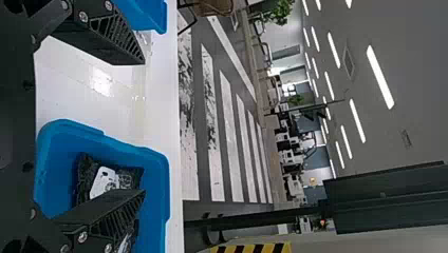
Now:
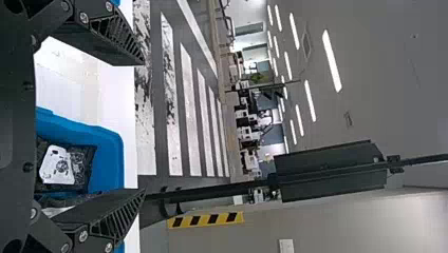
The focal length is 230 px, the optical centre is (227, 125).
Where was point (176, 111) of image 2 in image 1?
[217, 136]
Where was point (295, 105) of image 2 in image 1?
[340, 126]
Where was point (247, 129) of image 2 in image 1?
[289, 152]
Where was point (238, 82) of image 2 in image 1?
[277, 105]
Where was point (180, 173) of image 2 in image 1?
[222, 199]
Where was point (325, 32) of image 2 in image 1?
[370, 48]
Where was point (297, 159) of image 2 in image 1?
[351, 184]
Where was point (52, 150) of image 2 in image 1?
[102, 171]
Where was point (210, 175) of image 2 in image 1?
[253, 201]
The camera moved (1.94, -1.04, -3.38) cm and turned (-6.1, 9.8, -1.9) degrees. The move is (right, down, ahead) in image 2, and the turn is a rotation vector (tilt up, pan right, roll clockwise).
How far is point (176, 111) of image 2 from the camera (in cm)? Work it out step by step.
Match in image 1: (217, 136)
Lens distortion: small
With the camera's turn undone = (217, 136) rotated by (6.1, -9.8, 1.9) degrees = (177, 110)
Shift in x = 177 − 176 = 1 px, too small to triangulate
Estimated depth ≈ 321.6 cm
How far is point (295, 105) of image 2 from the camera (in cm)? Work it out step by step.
Match in image 1: (340, 126)
Lens distortion: small
With the camera's turn undone = (340, 126) rotated by (6.1, -9.8, 1.9) degrees = (295, 105)
Shift in x = 295 − 295 = 0 px, too small to triangulate
Estimated depth ≈ 761.2 cm
